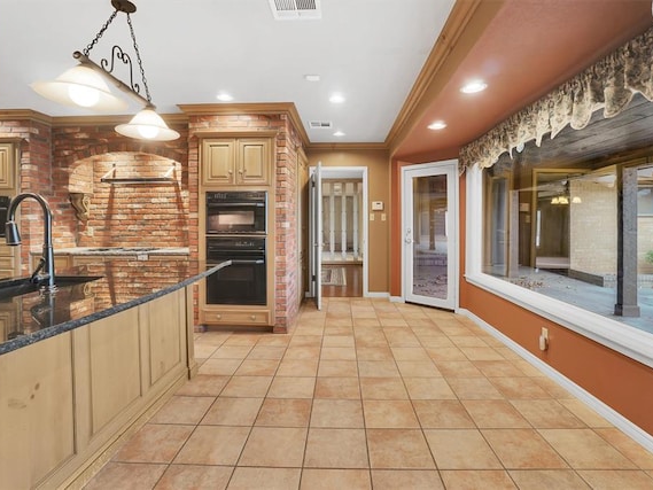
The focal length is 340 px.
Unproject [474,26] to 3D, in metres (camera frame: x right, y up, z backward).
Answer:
(0.83, 1.21, -1.86)

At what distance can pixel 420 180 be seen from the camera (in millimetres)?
4936

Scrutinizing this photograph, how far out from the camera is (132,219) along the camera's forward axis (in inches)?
176

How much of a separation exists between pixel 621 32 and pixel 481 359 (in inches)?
96.6

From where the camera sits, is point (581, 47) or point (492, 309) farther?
point (492, 309)

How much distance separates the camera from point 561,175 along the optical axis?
316 cm

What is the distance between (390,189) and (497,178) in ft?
5.54

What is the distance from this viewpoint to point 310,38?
2.34m

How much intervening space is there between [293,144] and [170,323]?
2500 millimetres

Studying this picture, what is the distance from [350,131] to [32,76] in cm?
328

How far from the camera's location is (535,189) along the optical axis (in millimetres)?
3394

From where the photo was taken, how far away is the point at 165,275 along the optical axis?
186cm

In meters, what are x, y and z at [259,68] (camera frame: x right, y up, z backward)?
(-0.54, 1.45, -2.81)

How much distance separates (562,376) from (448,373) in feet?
2.62

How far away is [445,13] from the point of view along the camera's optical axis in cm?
202

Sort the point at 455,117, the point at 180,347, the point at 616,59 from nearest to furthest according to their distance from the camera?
the point at 616,59 → the point at 180,347 → the point at 455,117

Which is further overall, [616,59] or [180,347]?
[180,347]

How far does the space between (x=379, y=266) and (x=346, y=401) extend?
330 centimetres

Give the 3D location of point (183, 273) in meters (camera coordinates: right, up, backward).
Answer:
(-0.80, -0.16, -1.94)

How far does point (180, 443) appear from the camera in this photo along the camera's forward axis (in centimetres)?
187

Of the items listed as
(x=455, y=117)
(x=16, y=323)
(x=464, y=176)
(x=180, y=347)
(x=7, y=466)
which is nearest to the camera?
(x=16, y=323)

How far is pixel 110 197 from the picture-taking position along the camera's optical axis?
14.8 ft

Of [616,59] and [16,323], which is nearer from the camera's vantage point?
[16,323]
